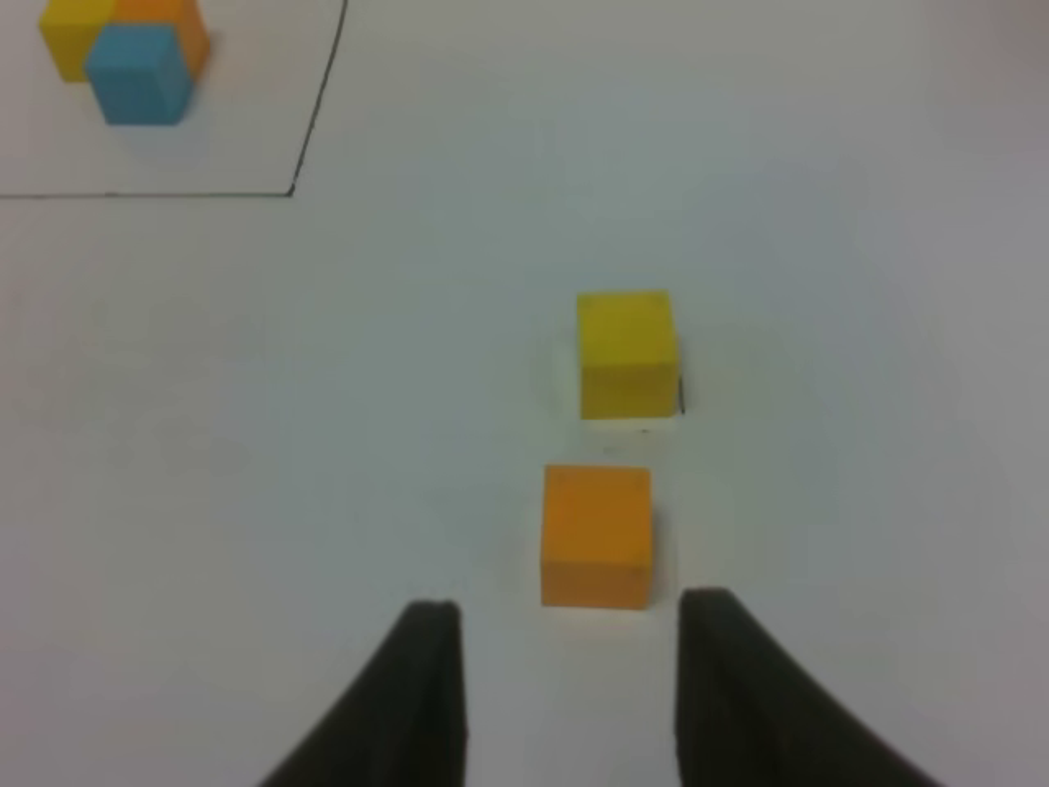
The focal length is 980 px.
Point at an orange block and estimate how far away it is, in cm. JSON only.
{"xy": [595, 507], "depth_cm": 36.6}
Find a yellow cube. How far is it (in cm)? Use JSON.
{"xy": [628, 343], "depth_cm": 41.2}
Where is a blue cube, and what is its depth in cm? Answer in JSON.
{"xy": [136, 69], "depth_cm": 52.8}
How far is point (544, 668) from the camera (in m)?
0.367
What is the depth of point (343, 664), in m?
0.368
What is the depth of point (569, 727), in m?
0.354
